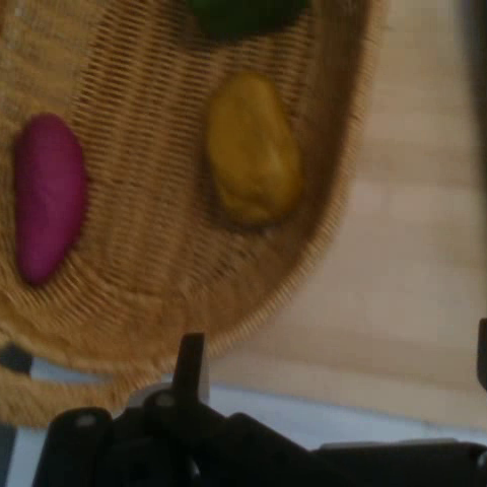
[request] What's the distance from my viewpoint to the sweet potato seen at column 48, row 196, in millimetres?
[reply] around 399 mm
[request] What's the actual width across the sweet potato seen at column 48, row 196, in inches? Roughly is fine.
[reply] around 2 in
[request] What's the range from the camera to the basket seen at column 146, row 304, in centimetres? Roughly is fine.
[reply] around 42 cm
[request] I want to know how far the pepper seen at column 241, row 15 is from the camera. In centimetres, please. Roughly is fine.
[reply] around 41 cm
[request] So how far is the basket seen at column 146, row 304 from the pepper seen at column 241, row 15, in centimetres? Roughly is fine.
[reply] around 20 cm
